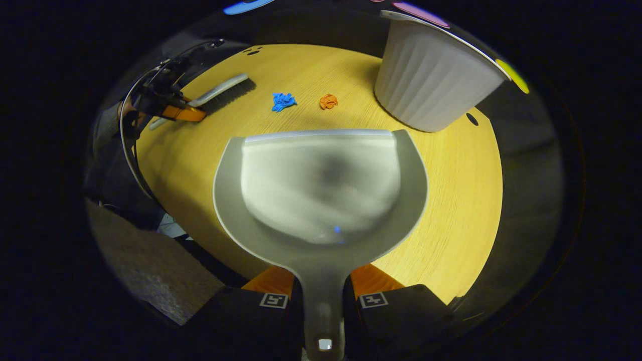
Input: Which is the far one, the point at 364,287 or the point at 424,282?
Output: I think the point at 424,282.
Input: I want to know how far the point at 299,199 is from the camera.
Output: Around 16.6cm.
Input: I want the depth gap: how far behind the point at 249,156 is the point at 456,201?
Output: The point at 456,201 is farther by 4.3cm.
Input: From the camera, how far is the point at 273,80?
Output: Approximately 30.7cm.
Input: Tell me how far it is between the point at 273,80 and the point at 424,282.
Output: approx 58.0cm
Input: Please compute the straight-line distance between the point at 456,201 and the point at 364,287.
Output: It comes to 26.1cm.
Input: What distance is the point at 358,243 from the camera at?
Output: Looks like 13.9cm.
